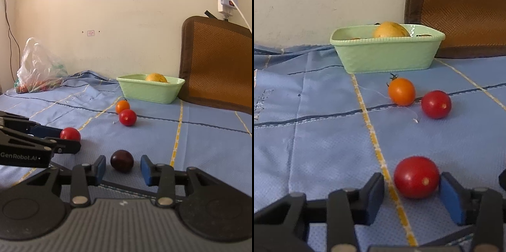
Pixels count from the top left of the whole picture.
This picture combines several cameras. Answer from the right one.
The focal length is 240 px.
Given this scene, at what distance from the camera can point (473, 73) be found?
0.332 metres

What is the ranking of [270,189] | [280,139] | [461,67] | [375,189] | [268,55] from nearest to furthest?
[375,189]
[270,189]
[280,139]
[461,67]
[268,55]

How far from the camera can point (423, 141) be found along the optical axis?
0.203 m

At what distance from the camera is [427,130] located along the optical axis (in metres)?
0.215

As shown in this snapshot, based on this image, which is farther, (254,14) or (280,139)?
(254,14)

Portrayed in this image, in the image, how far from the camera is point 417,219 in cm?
14.1

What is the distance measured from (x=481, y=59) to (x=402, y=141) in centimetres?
27.6

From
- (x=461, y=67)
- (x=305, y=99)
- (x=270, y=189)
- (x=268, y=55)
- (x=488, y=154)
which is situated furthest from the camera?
(x=268, y=55)

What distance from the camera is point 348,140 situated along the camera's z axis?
0.681 feet

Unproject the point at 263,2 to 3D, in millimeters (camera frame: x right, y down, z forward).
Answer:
(-227, -225, 372)

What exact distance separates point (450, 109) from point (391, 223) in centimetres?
12.9

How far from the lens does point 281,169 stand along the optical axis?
0.586 ft

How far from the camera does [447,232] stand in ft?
0.433

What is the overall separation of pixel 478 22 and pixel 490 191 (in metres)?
0.525

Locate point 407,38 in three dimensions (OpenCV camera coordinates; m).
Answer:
(0.034, -0.116, 0.303)

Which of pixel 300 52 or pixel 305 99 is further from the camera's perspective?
pixel 300 52

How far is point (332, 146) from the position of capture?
201mm

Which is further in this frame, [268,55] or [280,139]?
[268,55]

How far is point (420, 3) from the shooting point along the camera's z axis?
448 millimetres

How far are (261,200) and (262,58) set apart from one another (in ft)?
1.063

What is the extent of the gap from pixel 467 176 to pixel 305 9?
16.25 inches

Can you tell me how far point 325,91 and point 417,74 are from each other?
0.130m

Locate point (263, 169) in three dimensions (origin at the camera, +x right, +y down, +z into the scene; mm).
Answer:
(-96, 35, 179)
